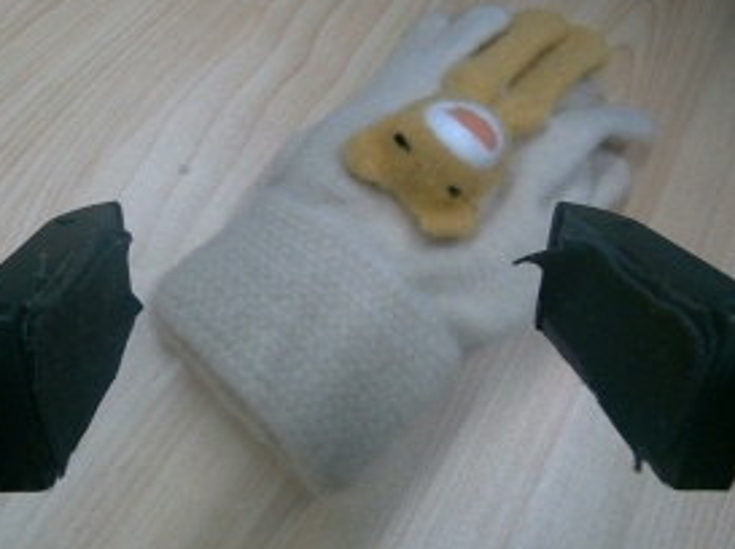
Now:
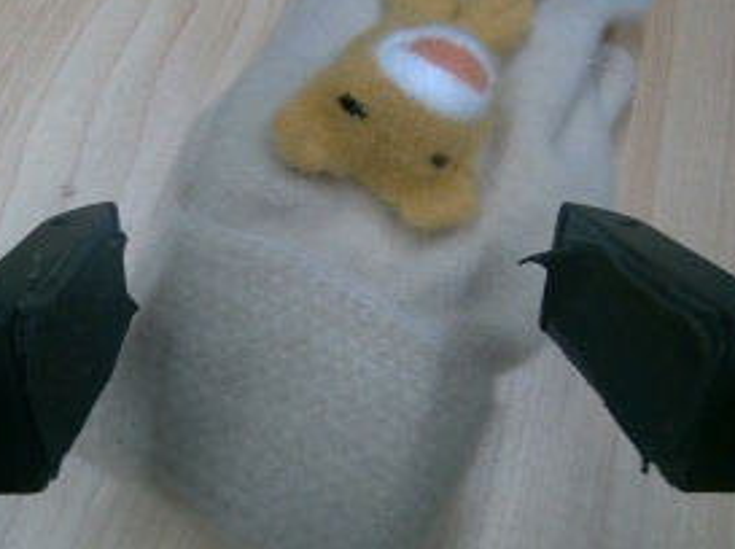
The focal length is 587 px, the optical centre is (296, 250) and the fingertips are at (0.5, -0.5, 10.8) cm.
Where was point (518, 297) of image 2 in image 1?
[489, 298]
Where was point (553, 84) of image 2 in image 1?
[551, 165]
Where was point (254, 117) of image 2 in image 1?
[335, 137]
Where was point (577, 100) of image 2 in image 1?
[570, 183]
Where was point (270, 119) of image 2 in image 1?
[346, 140]
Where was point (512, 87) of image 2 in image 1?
[521, 160]
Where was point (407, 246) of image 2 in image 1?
[418, 245]
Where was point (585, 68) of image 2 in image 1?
[580, 161]
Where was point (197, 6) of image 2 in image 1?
[308, 62]
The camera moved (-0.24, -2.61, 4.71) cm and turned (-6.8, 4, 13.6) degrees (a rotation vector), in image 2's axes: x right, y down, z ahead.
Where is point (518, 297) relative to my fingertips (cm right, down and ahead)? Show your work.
Match in image 1: (489, 298)
Lens distortion: small
Without the rotation = (489, 298) rotated by (6.8, -4, -13.6) degrees = (443, 188)
Shift in y = 188 - 297 = -109 px
Pixels from centre = 188 - 250 = -62 px
Depth = (focal length * move down - pixels from centre * move ahead) / shift = (587 * (-2.61) - (-62) * 4.71) / (-109) = (-1532.07 - (-292.02)) / (-109) = -1240.05 / (-109) = 11.4 cm
Right of the camera = (x - centre x) * depth / focal length = (518 - 296) * 11.4 / 587 = 4.3 cm
Down from the camera = (y - centre y) * depth / focal length = (297 - 250) * 11.4 / 587 = 0.9 cm
Offset = (right, down, depth) - fingertips = (4.3, 0.9, 11.4) - (0.5, -0.5, 10.8) = (3.8, 1.4, 0.6) cm
Between the fingers? maybe
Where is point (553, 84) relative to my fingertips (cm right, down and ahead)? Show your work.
Match in image 1: (551, 165)
Lens distortion: small
Without the rotation = (551, 165) rotated by (6.8, -4, -13.6) degrees = (476, 42)
Shift in x = 476 - 553 = -77 px
Pixels from centre = 476 - 296 = 180 px
Depth = (focal length * move right - pixels from centre * move ahead) / shift = (587 * (-0.24) - 180 * 4.71) / (-77) = (-140.88 - 847.8) / (-77) = -988.68 / (-77) = 12.8 cm
Right of the camera = (x - centre x) * depth / focal length = (553 - 296) * 12.8 / 587 = 5.6 cm
Down from the camera = (y - centre y) * depth / focal length = (84 - 250) * 12.8 / 587 = -3.6 cm
Offset = (right, down, depth) - fingertips = (5.6, -3.6, 12.8) - (0.5, -0.5, 10.8) = (5.1, -3.1, 2.0) cm
Between the fingers? no
